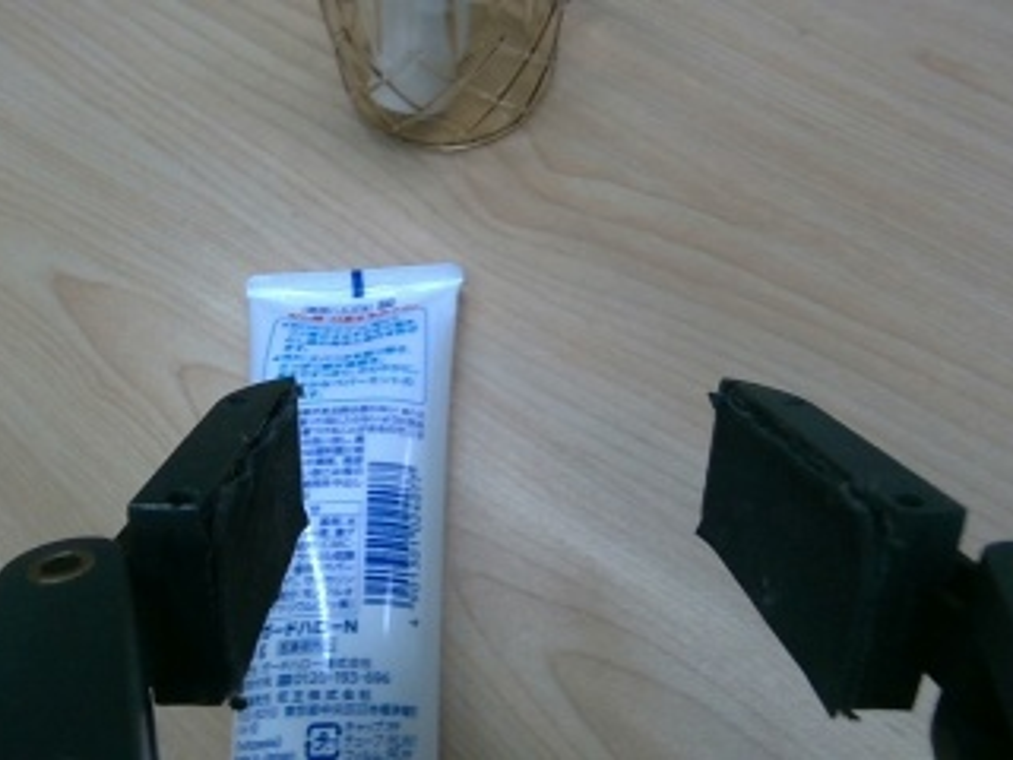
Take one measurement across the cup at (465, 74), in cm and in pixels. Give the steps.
Actual span ≈ 6.5 cm
Edge pixels: (343, 74), (552, 74)
Span in pixels = 552 - 343 = 209 px
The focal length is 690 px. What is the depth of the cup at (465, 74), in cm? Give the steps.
Depth = focal length × actual span / span in pixels = 690 × 6.5 / 209 = 21.5 cm
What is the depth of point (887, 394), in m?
0.178
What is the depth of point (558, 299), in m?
0.197
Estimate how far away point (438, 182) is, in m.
0.217
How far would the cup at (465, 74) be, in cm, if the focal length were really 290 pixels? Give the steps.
Depth = focal length × actual span / span in pixels = 290 × 6.5 / 209 = 9.0 cm
